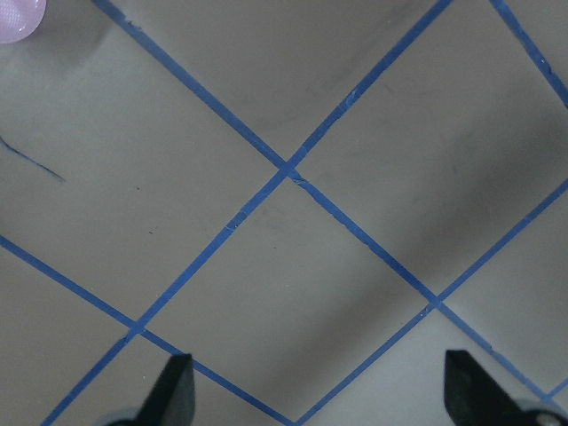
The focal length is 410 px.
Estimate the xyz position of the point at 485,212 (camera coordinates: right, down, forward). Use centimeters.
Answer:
(21.4, -0.1, 44.2)

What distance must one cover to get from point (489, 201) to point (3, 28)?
0.480 m

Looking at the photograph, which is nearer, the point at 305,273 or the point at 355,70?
the point at 355,70

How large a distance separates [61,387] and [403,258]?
1.355 ft

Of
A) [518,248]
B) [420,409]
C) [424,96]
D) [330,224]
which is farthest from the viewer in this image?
[420,409]

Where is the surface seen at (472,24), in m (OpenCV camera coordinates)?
(0.169, -0.171, 0.373)

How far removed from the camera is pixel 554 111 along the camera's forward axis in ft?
1.343

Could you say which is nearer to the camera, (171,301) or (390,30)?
(390,30)

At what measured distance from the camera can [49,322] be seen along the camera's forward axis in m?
0.439

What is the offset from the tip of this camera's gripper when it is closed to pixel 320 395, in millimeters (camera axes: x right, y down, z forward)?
(31, 167, 349)

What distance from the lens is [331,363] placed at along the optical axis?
49.3 cm

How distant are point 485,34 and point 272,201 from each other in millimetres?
252

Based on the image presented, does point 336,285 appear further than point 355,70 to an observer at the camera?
Yes

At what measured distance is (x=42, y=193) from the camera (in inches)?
15.36

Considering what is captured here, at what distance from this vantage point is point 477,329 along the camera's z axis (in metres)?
0.497

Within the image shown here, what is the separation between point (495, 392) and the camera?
0.375ft

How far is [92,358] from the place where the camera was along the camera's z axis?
1.508 feet

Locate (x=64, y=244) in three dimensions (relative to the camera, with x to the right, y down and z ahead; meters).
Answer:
(-0.220, 0.031, 0.410)

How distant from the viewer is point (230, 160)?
396 millimetres

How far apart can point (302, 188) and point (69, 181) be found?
0.221 metres

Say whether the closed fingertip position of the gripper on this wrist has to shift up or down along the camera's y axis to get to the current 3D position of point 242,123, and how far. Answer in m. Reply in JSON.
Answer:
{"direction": "up", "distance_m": 0.141}

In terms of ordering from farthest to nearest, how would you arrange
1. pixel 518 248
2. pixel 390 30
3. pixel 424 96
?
1. pixel 518 248
2. pixel 424 96
3. pixel 390 30

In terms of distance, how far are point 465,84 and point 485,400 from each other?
1.136 feet

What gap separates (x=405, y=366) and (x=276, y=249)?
22.8 centimetres

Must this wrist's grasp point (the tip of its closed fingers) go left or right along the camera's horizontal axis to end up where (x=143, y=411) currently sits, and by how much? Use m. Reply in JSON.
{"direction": "left", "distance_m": 0.050}

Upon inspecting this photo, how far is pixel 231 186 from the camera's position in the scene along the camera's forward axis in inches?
15.95

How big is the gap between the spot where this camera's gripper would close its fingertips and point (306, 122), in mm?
271
